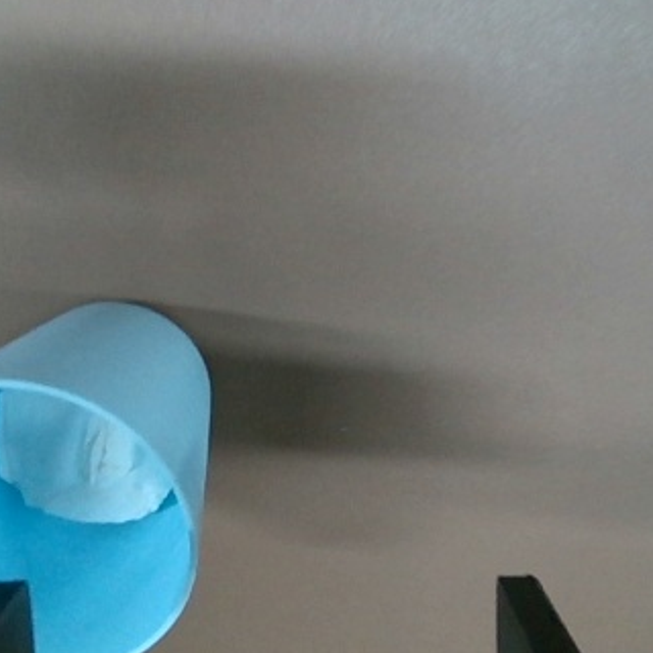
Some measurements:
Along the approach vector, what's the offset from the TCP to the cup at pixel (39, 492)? ~2.7 in.
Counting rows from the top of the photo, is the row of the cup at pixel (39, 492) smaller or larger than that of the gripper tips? Smaller.
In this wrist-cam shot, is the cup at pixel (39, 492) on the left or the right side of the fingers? Left.
